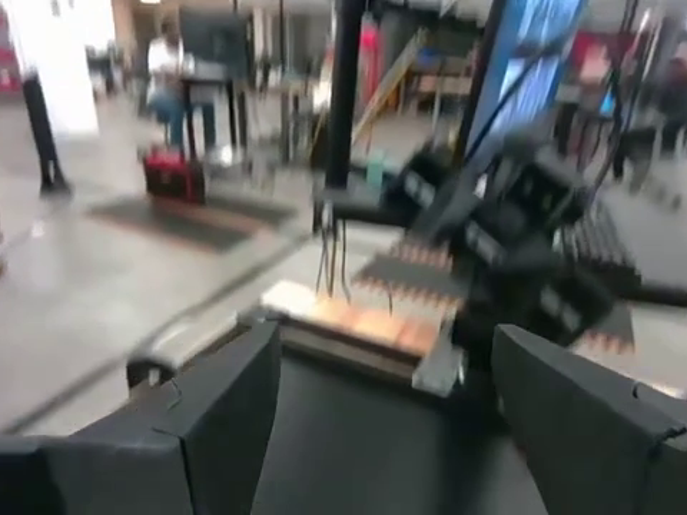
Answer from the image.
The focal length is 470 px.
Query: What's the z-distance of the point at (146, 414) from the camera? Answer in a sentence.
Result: In camera coordinates, the point at (146, 414) has a depth of 63 millimetres.
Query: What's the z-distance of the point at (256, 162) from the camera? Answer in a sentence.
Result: In camera coordinates, the point at (256, 162) has a depth of 4235 millimetres.
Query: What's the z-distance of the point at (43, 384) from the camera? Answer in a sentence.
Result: In camera coordinates, the point at (43, 384) has a depth of 1826 millimetres.
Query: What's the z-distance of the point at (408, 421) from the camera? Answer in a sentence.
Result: In camera coordinates, the point at (408, 421) has a depth of 574 millimetres.
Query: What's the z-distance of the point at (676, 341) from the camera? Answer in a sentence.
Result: In camera coordinates, the point at (676, 341) has a depth of 2263 millimetres.
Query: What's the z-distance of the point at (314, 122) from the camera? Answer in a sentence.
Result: In camera coordinates, the point at (314, 122) has a depth of 4208 millimetres.
